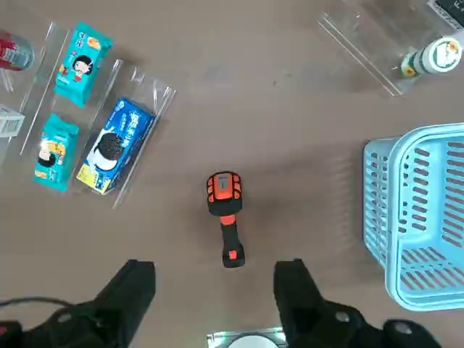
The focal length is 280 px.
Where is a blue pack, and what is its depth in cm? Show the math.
Pixel: (118, 143)
Edge pixels: (92, 189), (139, 106)
Size in pixels = √((139 - 92)² + (189 - 106)²) = 95 px
Physical size ≈ 18.1 cm
Depth = focal length × physical size / size in pixels = 280 × 18.1 / 95 = 53.3 cm
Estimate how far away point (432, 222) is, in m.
0.637
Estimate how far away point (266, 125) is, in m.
0.593
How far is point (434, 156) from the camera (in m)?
0.608
